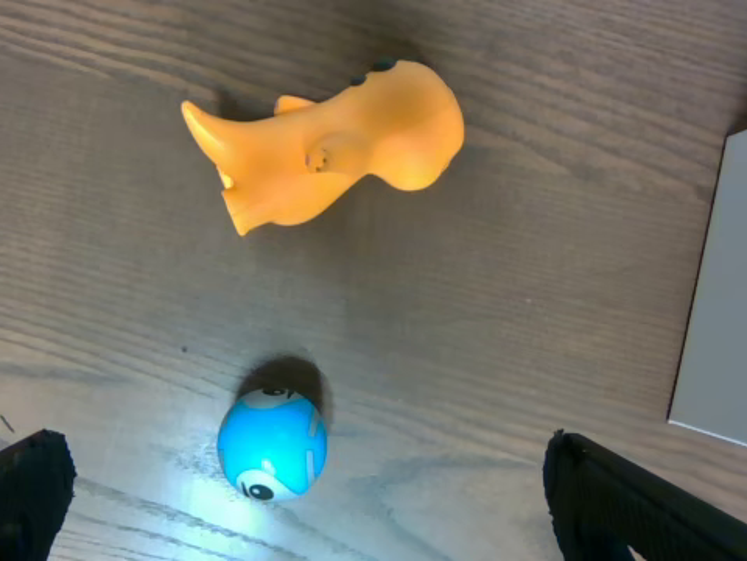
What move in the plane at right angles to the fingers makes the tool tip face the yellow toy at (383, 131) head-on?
Right by 4.2 centimetres / up by 2.7 centimetres

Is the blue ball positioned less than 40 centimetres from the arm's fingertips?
Yes

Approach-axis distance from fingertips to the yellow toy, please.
19.4 centimetres

